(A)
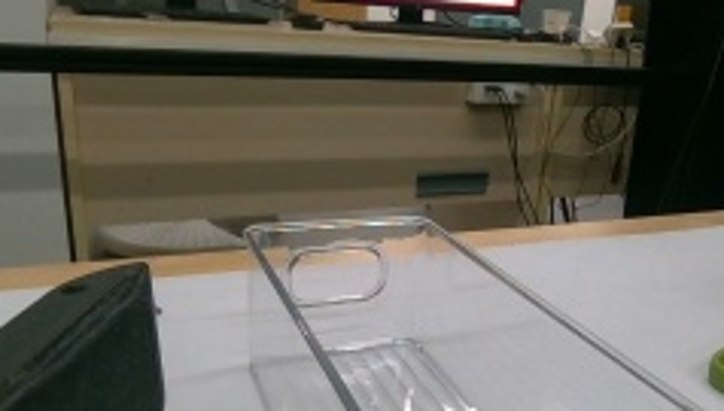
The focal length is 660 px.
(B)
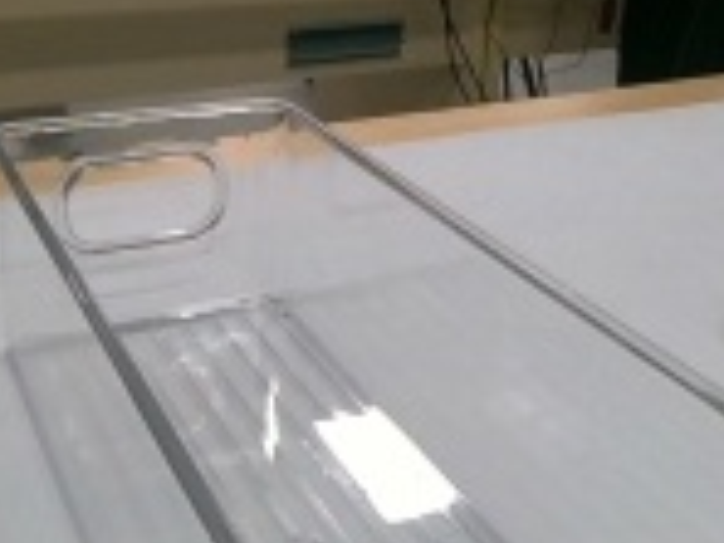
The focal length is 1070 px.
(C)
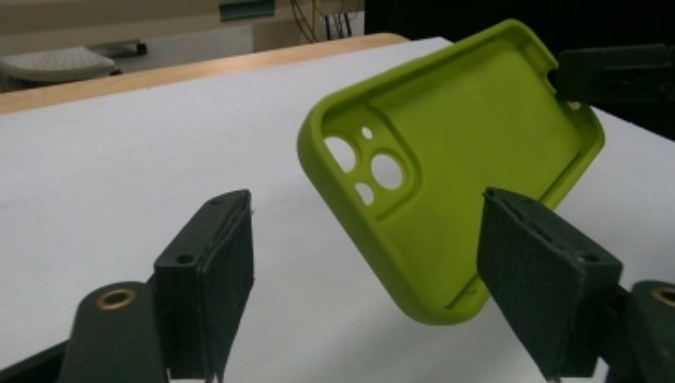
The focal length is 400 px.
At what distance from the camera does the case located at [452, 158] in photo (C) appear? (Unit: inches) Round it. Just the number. 6
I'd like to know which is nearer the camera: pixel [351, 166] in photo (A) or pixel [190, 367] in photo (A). pixel [190, 367] in photo (A)
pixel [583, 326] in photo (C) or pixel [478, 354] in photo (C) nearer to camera pixel [583, 326] in photo (C)
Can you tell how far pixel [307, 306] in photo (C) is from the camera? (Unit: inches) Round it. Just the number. 9
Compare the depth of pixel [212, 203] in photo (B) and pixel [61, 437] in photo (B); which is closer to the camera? pixel [61, 437] in photo (B)
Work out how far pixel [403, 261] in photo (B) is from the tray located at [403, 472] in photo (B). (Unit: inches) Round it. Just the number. 2
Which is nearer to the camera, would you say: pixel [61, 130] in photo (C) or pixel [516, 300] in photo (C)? pixel [516, 300] in photo (C)
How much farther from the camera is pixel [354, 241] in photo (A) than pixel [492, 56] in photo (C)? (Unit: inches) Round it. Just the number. 6
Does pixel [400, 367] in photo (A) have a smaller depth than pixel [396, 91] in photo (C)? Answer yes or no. No
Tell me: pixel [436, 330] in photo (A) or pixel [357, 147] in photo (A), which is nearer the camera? pixel [436, 330] in photo (A)
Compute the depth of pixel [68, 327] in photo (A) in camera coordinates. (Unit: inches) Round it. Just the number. 3
